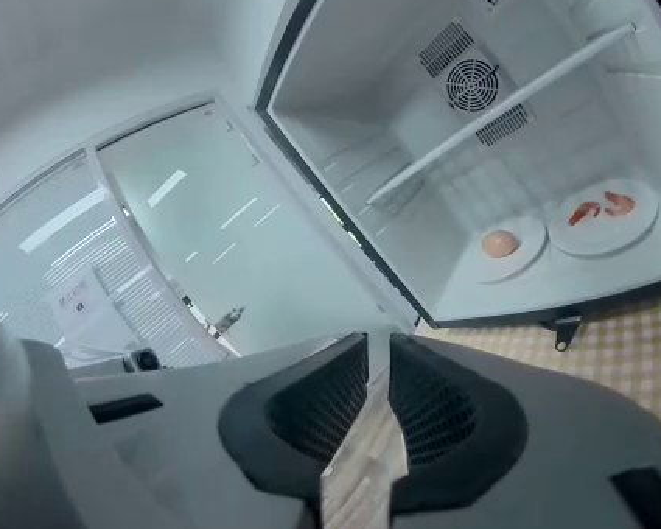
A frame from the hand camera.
Relative to the camera, the point at [285, 13] sits at a depth of 34 inches.
Relative to the camera, the point at [296, 273] sits at a depth of 63 inches.
Relative to the camera, the point at [417, 64] sits at a depth of 11 inches.
Relative to the camera, the point at [467, 24] sits at a depth of 7 inches.
